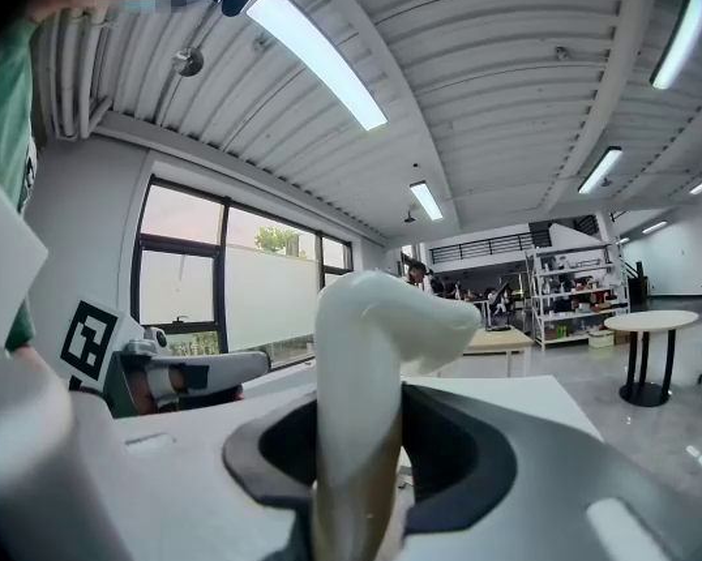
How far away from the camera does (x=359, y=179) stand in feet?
8.346

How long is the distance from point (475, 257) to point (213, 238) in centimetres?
578.0

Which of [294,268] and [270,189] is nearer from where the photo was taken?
[270,189]

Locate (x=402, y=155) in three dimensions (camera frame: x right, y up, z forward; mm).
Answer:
(583, 1484, 2059)

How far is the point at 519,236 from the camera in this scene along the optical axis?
4116 millimetres

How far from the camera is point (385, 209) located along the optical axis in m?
3.434

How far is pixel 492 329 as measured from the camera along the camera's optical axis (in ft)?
5.882

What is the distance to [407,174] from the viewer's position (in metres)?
2.418

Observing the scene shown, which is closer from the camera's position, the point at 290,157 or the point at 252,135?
the point at 252,135

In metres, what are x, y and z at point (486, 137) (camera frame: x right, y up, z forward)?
(1.451, 1.614, 1.609)

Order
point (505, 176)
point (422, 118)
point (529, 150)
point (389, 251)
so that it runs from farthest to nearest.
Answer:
point (389, 251), point (505, 176), point (529, 150), point (422, 118)

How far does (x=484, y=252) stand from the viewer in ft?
15.374

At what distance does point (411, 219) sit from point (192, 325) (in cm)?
325.8

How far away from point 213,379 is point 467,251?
19.517 ft

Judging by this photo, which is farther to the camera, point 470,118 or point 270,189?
point 270,189

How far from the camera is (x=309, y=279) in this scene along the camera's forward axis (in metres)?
3.259

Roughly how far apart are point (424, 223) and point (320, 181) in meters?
2.679

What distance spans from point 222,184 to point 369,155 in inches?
66.64

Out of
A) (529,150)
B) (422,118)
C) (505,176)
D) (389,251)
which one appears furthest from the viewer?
(389,251)

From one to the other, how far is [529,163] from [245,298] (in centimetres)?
416.2

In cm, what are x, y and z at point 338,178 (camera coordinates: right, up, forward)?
(-18.3, 138.1, 249.5)

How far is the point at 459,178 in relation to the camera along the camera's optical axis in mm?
2431

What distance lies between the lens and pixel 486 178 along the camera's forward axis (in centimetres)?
234.6
